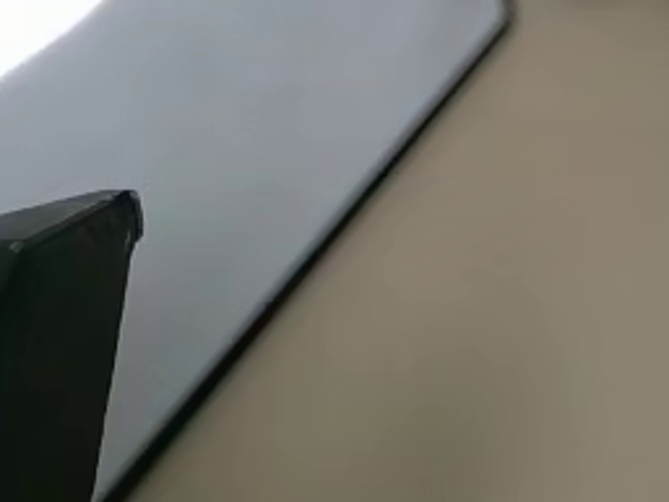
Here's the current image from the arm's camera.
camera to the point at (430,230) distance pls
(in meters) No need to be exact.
0.26 m.
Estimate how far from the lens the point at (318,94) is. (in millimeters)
254 mm.
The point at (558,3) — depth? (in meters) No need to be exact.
0.32 m.
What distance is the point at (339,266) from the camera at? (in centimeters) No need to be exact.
25 cm.
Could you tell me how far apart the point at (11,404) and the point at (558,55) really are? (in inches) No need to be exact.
10 in.
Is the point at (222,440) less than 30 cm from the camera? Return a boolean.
True
